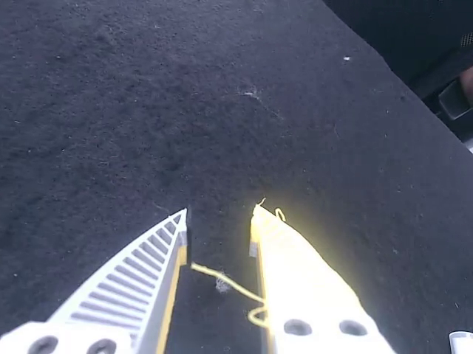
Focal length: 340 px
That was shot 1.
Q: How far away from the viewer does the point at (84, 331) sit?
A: Roughly 0.076 m.
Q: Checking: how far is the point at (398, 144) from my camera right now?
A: The camera is 0.320 m from the point at (398, 144).
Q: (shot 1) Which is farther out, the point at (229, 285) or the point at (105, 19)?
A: That would be the point at (105, 19).
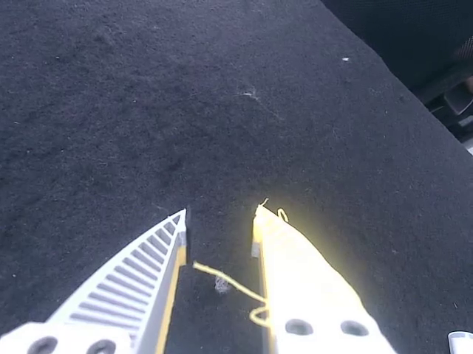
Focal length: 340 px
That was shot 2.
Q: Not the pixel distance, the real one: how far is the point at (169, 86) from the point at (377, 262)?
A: Around 0.193 m.
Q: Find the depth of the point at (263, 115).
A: 0.257 m, roughly.
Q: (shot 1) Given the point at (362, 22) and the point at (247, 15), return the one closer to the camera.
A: It's the point at (247, 15).
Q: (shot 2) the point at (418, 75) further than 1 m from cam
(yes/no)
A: no
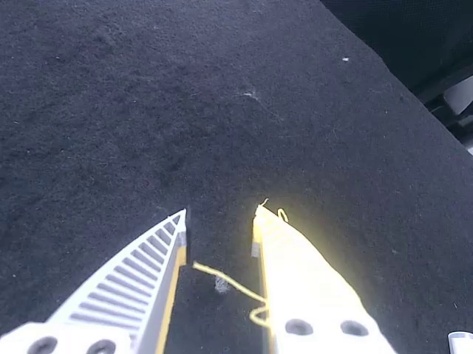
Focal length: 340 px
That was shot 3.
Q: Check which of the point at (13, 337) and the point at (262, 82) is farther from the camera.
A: That's the point at (262, 82).
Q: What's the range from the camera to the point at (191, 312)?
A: Estimated at 0.173 m.
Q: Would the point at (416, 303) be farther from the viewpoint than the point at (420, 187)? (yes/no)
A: no
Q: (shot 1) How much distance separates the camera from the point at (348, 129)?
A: 0.296 m, roughly.
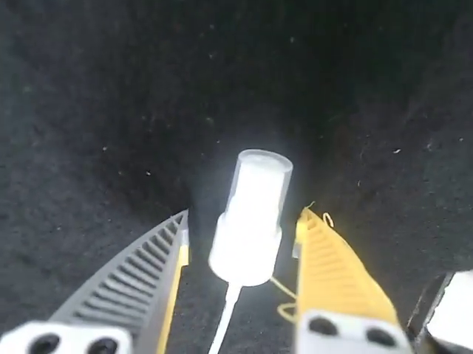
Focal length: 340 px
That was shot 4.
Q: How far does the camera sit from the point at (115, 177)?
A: 0.104 m.
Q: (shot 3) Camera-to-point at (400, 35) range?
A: 0.557 m from the camera.
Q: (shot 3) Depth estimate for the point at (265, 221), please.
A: 0.130 m or so.
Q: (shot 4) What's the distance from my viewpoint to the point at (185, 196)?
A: Roughly 0.114 m.
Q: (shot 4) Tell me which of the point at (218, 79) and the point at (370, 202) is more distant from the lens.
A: That would be the point at (370, 202).
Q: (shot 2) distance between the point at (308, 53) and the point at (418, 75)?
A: Approximately 0.373 m.
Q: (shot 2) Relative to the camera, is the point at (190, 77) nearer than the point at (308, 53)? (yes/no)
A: yes
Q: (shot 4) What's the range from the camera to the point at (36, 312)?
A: Around 0.122 m.
